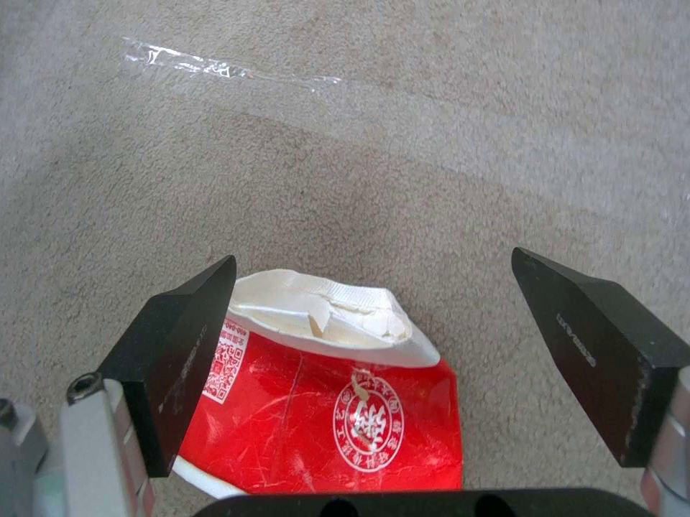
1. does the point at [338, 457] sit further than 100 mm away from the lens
Yep
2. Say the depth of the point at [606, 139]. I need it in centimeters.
Around 23.3 cm
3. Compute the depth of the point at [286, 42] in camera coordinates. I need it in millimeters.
Around 311 mm
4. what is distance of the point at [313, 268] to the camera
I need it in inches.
Around 9.2 in
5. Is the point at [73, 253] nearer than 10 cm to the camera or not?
Nope
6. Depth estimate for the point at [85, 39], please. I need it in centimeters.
Around 35.8 cm
